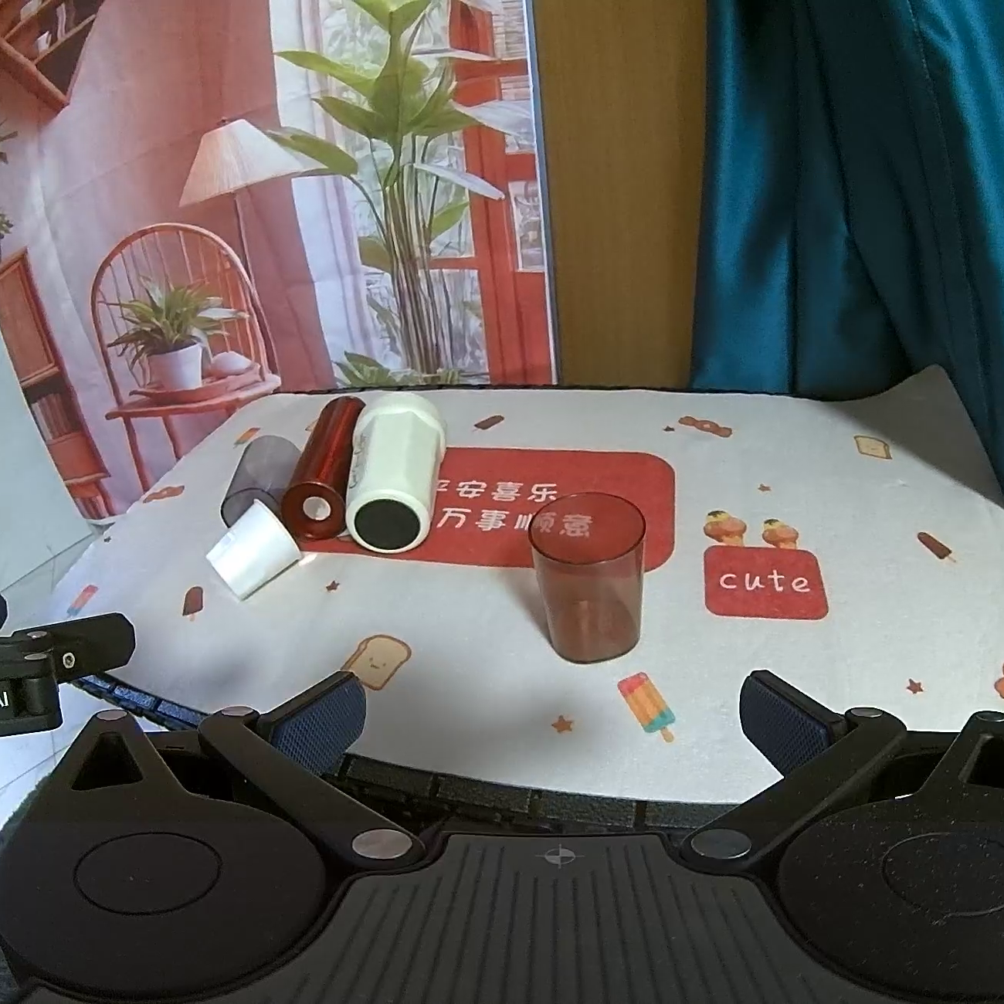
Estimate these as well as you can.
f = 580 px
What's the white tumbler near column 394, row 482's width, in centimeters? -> 7.4 centimeters
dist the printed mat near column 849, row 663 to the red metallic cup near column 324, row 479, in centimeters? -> 43.9 centimeters
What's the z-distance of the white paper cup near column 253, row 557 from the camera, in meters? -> 0.421 meters
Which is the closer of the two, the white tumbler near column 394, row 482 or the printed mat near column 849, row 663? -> the printed mat
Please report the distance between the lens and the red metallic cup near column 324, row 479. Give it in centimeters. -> 47.3 centimeters
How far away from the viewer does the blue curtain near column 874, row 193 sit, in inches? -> 15.6 inches
